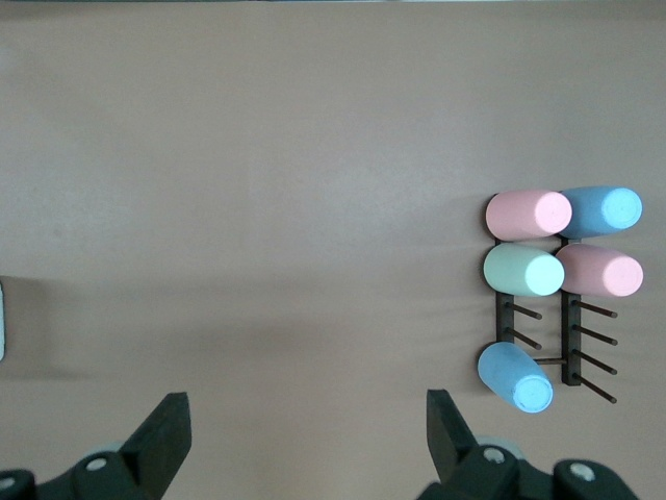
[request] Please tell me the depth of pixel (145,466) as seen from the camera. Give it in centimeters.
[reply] Approximately 11.5 centimeters.
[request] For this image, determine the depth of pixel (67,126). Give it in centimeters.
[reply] Approximately 61.7 centimeters.
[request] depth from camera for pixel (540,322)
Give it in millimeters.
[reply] Approximately 638 millimeters.
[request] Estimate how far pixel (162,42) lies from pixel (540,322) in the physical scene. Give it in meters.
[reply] Approximately 0.733 meters.
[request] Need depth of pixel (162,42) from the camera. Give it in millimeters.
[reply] Approximately 609 millimeters.
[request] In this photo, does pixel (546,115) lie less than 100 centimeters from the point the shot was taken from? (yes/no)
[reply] Yes.
